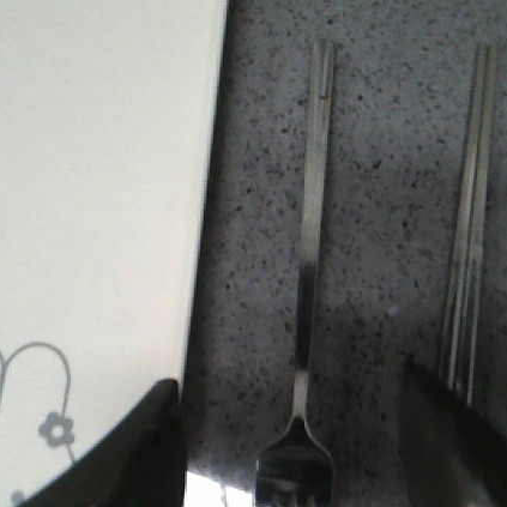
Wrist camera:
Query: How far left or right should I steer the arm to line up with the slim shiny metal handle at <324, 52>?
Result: 0.5 in to the right
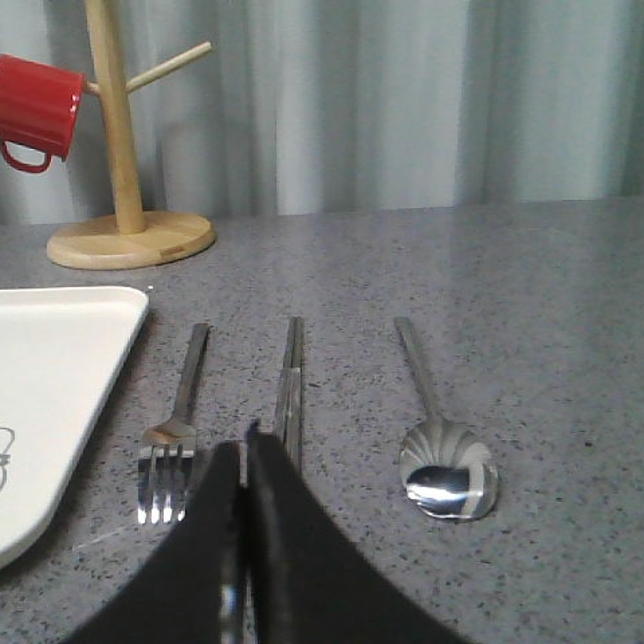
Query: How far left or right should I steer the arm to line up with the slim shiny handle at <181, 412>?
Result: 1.2 in to the left
